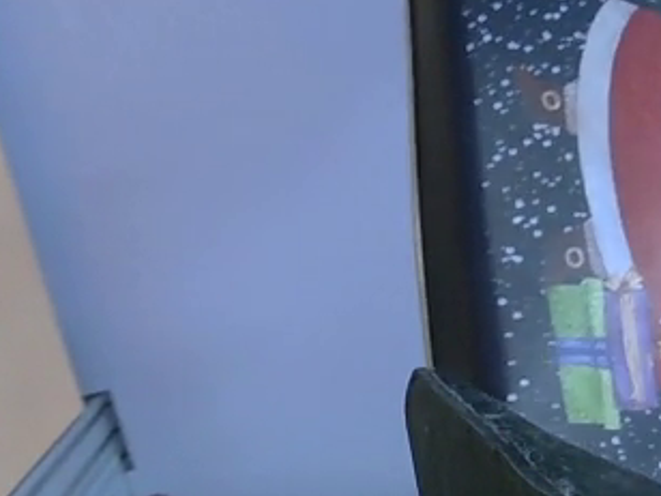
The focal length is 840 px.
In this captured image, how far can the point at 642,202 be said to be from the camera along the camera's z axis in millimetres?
185

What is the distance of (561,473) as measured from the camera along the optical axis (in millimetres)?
96

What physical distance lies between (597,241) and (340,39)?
59.4 cm

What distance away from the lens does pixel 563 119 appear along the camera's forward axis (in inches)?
7.23

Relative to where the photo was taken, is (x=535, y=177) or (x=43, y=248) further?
(x=43, y=248)

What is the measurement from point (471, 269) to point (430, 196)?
19 mm

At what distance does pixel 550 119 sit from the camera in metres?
0.18

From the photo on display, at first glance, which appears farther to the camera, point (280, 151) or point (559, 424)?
point (280, 151)

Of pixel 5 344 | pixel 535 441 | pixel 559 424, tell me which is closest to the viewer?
pixel 535 441

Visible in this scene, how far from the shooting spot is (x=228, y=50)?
29.38 inches

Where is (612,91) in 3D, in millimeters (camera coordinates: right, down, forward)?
(60, -33, 190)

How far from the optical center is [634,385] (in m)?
0.17

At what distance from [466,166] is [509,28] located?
1.33 inches

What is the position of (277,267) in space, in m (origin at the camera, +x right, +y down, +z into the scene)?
(-0.051, 0.019, 0.796)

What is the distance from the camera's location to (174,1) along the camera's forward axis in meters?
0.74

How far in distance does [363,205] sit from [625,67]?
1.925ft

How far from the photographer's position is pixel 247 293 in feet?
2.63

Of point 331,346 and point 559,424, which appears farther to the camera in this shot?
point 331,346

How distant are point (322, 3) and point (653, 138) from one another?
58.0cm

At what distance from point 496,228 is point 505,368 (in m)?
0.03

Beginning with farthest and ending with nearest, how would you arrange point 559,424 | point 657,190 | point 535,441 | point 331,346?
point 331,346 → point 657,190 → point 559,424 → point 535,441

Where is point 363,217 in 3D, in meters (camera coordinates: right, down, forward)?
(0.028, -0.027, 0.782)

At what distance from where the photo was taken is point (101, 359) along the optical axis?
0.82m
